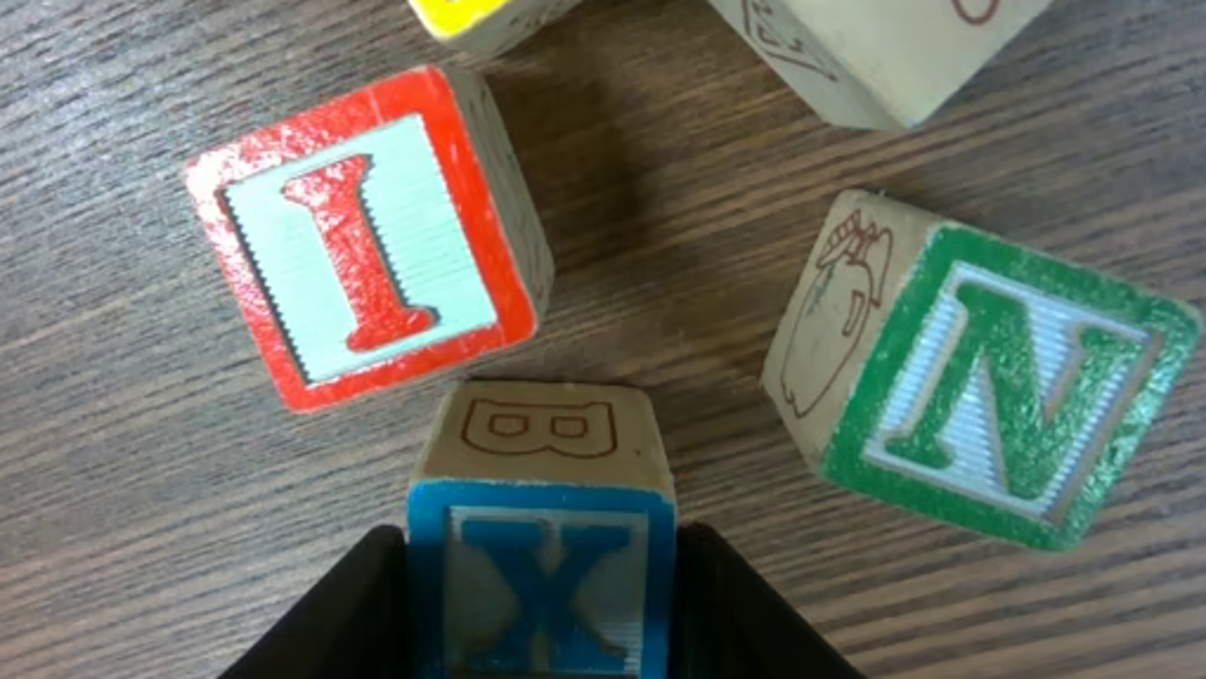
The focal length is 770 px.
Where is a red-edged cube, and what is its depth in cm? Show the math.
Location: (365, 207)
Opposite edges: (325, 106), (432, 371)
Apparent size = √((432 − 325)² + (371 − 106)²) = 286 px
Physical size ≈ 2.9 cm
Depth = focal length × physical size / apparent size = 770 × 2.9 / 286 = 7.8 cm
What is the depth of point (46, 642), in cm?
13.1
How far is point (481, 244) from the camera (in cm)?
7.8
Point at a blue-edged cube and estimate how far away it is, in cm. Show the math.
Location: (542, 507)
Opposite edges: (410, 539), (672, 551)
Apparent size = √((672 − 410)² + (551 − 539)²) = 262 px
Physical size ≈ 2.9 cm
Depth = focal length × physical size / apparent size = 770 × 2.9 / 262 = 8.5 cm
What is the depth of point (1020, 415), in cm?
7.8
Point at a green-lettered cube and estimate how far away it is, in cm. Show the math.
Location: (975, 363)
Opposite edges: (925, 512), (1018, 246)
Apparent size = √((1018 − 925)² + (512 − 246)²) = 282 px
Physical size ≈ 2.9 cm
Depth = focal length × physical size / apparent size = 770 × 2.9 / 282 = 7.9 cm
